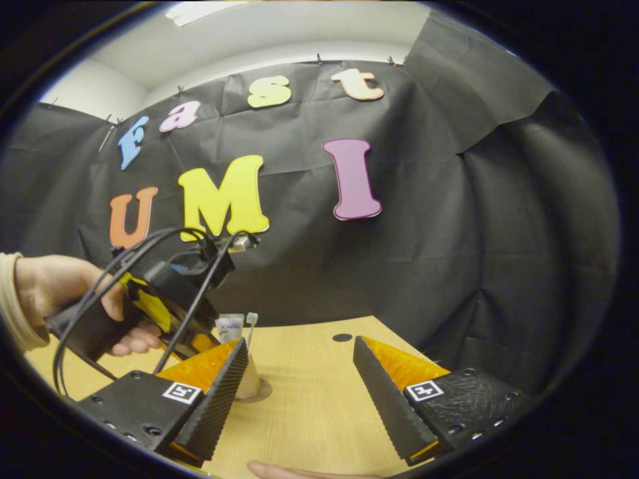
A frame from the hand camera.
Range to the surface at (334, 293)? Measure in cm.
Approximately 66.7 centimeters.

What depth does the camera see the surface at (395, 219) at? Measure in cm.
Approximately 64.9 centimeters.

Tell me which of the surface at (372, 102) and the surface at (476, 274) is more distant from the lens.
The surface at (372, 102).

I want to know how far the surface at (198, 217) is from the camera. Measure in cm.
Approximately 68.1 centimeters.

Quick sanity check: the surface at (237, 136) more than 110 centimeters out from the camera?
No.

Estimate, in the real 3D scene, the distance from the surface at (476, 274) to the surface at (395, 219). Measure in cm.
Approximately 35.8 centimeters.

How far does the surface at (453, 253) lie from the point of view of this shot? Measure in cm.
Approximately 59.6 centimeters.

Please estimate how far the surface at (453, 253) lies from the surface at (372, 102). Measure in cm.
Approximately 73.0 centimeters.

